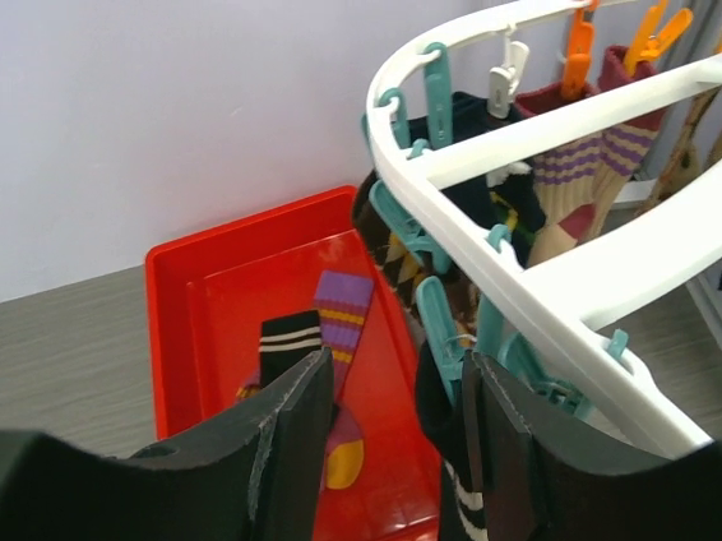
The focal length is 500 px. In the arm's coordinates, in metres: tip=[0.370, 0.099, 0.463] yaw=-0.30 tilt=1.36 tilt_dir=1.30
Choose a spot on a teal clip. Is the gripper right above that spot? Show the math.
Teal clip: pixel (438, 326)
Where the gripper would land: (460, 511)
Gap right in the picture ≈ 0.010 m (measured parallel to the ground, though from here the point appears left of the landing spot)
Gap up in the picture ≈ 0.025 m
Picture right, in the arm's axes = (cos(yaw), sin(yaw)) = (cos(-0.30), sin(-0.30)) = (0.955, -0.296)
Picture up, in the arm's axes = (-sin(yaw), cos(yaw)) = (0.296, 0.955)
Move = gap right × picture right + gap up × picture up = 0.010 × (0.955, -0.296) + 0.025 × (0.296, 0.955) = (0.017, 0.021) m
Target = tip + move = (0.370, 0.099) + (0.017, 0.021) = (0.387, 0.120) m
Distance to move = √(0.017² + 0.021²) = 0.027 m
Lined up (within 0.02 m)? 0.027 ≥ 0.02, so no
